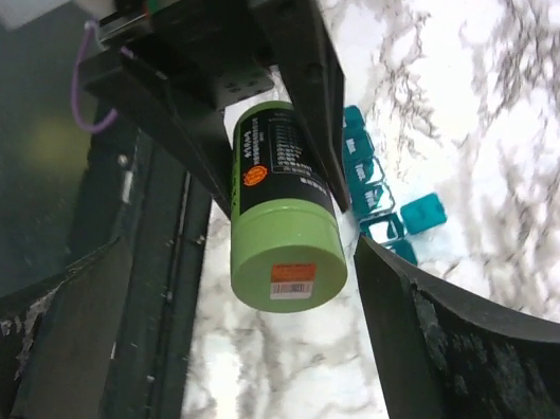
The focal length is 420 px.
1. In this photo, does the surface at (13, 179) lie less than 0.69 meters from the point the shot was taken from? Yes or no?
Yes
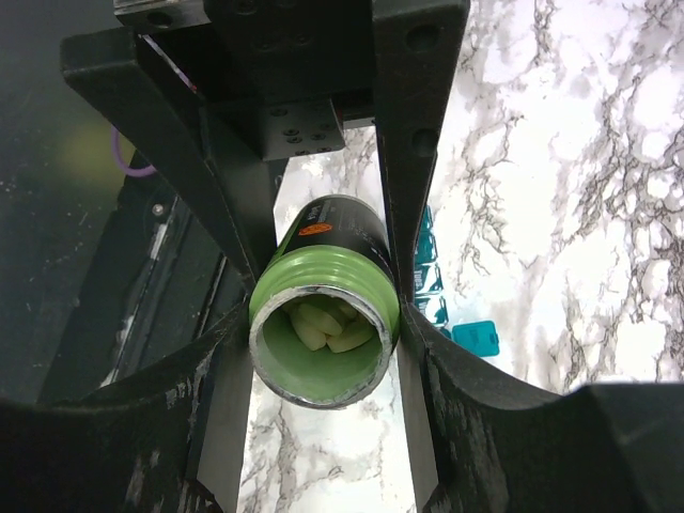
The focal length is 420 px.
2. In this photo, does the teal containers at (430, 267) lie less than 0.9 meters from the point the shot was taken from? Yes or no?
Yes
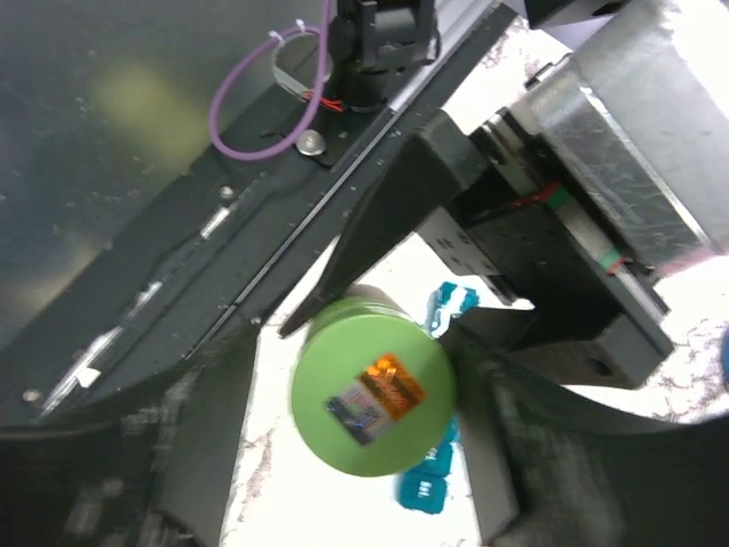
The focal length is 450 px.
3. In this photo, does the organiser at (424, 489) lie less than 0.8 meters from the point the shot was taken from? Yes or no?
Yes
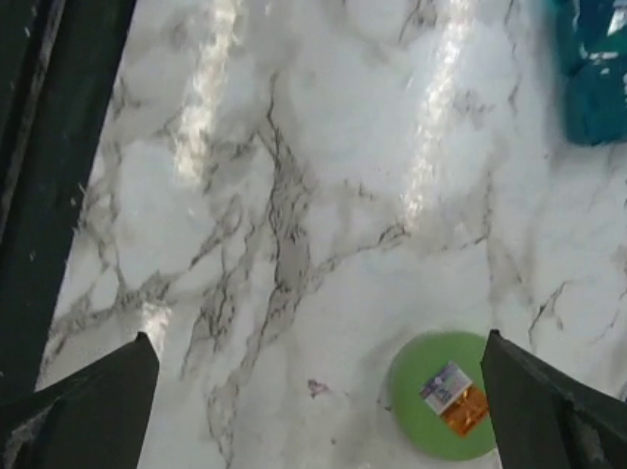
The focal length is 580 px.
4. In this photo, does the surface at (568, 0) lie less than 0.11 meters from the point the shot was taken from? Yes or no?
No
